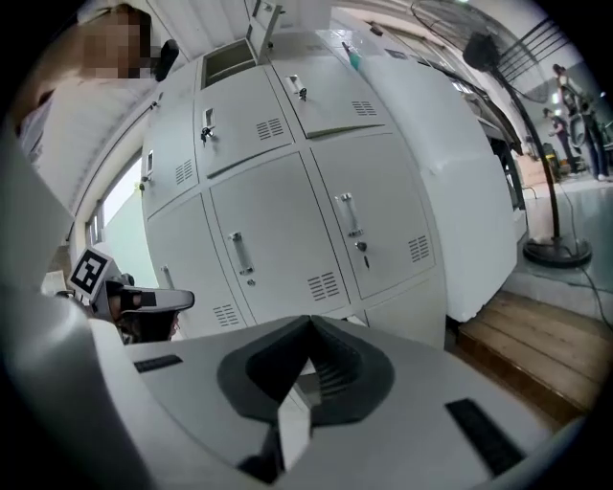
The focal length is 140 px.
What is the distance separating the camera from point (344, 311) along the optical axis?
344mm

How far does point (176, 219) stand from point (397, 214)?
0.628m

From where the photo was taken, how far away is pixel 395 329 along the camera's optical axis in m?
0.346

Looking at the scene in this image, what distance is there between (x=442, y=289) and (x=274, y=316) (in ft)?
1.663

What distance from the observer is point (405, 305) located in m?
0.346

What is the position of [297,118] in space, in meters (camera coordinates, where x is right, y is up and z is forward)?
(-0.038, 0.371, 0.335)

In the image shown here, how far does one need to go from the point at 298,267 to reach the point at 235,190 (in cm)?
25.7

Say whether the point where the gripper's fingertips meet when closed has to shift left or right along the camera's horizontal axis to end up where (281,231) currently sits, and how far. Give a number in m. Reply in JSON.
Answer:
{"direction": "left", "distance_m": 0.064}

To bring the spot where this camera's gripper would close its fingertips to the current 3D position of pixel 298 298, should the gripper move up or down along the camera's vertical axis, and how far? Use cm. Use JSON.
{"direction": "down", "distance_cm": 7.4}

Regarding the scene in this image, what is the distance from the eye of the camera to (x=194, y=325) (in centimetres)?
35.2

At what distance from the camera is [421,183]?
34.3cm

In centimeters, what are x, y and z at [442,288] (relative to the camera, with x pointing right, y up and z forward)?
(40.7, -13.0, 34.7)

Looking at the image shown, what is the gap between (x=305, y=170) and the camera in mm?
338

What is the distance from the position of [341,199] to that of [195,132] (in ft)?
1.751

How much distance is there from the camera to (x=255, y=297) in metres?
0.346

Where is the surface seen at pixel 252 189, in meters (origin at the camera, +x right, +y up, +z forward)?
(-0.148, 0.144, 0.338)

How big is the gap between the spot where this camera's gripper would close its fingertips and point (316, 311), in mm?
263

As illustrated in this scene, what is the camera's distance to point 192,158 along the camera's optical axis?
33.3cm

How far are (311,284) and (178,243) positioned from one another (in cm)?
40.6

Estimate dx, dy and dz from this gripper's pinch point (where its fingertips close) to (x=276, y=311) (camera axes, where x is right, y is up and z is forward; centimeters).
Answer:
(-8.0, -11.2, 23.8)

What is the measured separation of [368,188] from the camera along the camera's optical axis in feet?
1.121

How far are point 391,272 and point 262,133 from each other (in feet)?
1.689
